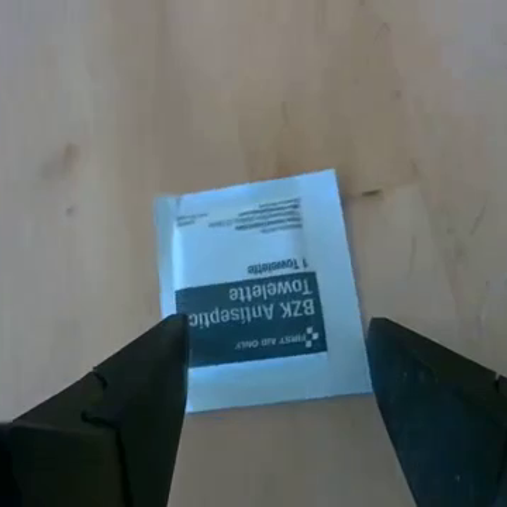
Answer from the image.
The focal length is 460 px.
Prompt: Estimate the straight-line distance from the gripper tips to the white packet located at (252, 240). Measure in m. Round it.
Response: 0.03 m

